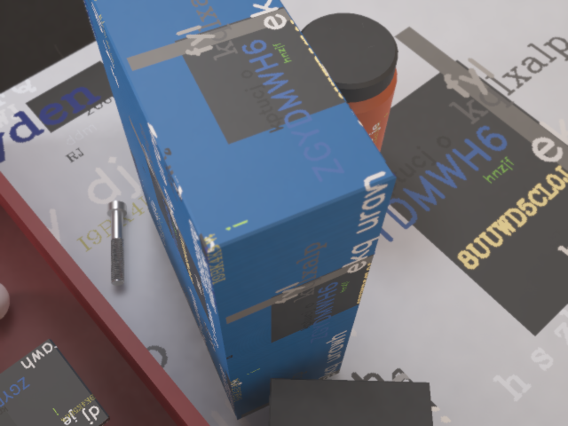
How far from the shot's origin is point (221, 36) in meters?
0.235

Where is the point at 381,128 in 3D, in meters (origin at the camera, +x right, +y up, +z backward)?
(0.057, 0.050, -0.393)

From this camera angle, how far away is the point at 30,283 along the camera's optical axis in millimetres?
404

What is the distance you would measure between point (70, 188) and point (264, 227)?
282 mm

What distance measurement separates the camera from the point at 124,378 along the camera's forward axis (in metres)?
0.376

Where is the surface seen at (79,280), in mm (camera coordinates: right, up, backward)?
(-100, -33, -328)

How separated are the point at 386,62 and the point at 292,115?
157 mm

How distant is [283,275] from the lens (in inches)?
9.10

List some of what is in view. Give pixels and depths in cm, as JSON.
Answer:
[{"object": "box", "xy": [248, 180], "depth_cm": 20.5}]

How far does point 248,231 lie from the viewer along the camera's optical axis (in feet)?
0.643

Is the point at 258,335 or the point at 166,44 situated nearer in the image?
the point at 166,44

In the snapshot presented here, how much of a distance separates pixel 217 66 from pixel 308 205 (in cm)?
6.3

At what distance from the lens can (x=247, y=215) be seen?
199 mm

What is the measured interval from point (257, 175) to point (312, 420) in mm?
152

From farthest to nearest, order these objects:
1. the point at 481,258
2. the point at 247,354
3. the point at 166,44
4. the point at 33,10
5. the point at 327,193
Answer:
the point at 33,10
the point at 481,258
the point at 247,354
the point at 166,44
the point at 327,193

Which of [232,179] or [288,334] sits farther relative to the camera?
[288,334]

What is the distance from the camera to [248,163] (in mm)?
208

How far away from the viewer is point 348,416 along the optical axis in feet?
1.023
